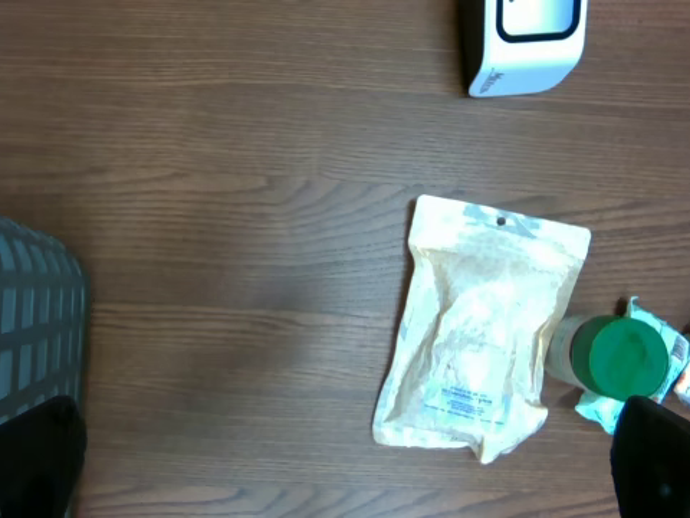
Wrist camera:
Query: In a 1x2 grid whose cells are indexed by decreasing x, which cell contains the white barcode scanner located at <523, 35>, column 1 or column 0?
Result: Column 0.
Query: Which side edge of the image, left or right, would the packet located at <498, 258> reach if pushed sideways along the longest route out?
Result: Left.
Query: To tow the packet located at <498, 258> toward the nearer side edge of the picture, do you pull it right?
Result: Yes.
